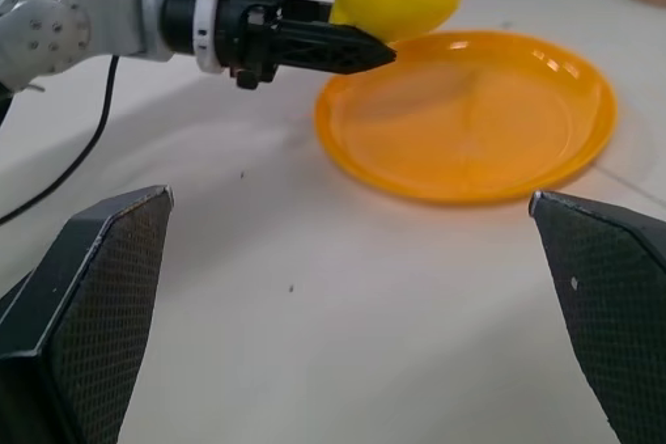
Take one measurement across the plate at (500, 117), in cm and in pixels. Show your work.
Real size ≈ 18.8 cm
Opposite edges: (314, 117), (616, 117)
Size in pixels = 616 − 314 = 302 px
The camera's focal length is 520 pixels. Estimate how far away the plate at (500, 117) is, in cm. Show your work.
Distance from the camera = focal length × real size / size in pixels = 520 × 18.8 / 302 = 32.4 cm
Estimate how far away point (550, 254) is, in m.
0.10
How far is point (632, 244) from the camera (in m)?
0.07
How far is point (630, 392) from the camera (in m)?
0.07
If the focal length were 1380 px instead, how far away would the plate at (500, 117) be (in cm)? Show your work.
Distance from the camera = focal length × real size / size in pixels = 1380 × 18.8 / 302 = 85.9 cm
